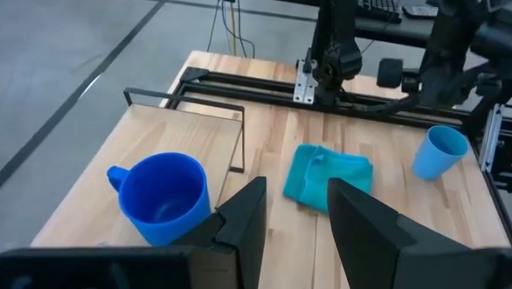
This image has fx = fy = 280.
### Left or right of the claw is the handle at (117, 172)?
Looks like left.

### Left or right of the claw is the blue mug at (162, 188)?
Looks like left.

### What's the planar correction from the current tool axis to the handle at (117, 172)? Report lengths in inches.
The alignment correction needed for the handle at (117, 172) in the gripper frame is 7.1 in left and 3.3 in down.

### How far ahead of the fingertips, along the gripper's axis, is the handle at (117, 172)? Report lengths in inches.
7.1 in forward.

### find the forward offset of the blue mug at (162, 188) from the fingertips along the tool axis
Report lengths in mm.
Looks like 200 mm.

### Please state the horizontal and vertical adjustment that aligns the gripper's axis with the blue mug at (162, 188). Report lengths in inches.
It's 5.6 in left and 4.5 in down in the gripper's frame.

